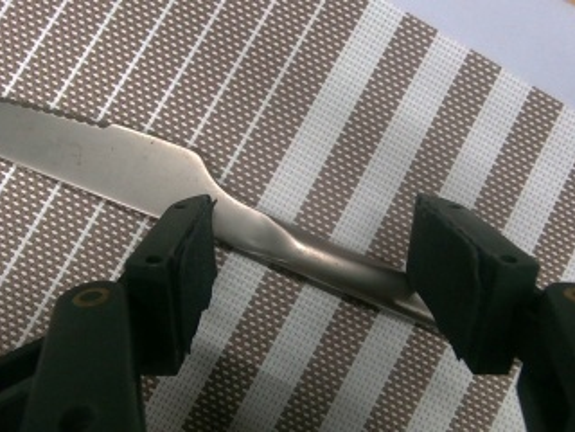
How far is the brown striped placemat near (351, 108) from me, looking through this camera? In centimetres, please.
The depth is 11.5cm.
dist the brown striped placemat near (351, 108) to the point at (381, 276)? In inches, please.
I'd say 1.9in.
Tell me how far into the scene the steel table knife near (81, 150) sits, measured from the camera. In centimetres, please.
Depth: 10.6cm.
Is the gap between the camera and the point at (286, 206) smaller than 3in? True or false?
False
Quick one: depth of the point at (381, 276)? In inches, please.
I'd estimate 4.3in.
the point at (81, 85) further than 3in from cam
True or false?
True
